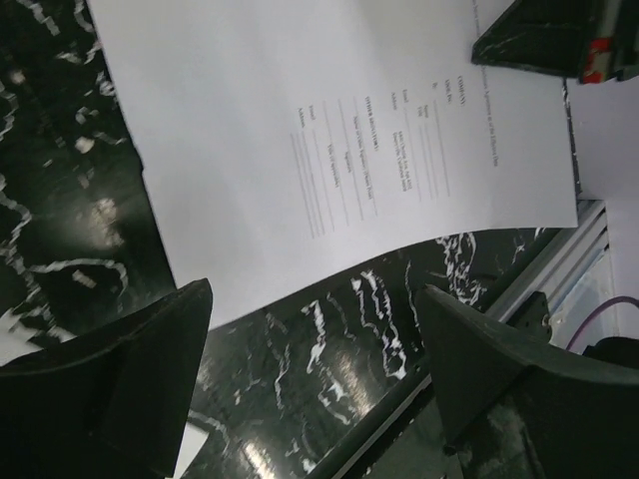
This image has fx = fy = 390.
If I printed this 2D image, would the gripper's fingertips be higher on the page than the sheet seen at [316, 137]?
No.
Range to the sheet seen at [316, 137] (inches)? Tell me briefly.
The sheet seen at [316, 137] sits about 10.2 inches away.
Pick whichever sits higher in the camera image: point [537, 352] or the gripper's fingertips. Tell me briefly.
In the camera image, the gripper's fingertips appear higher than point [537, 352].
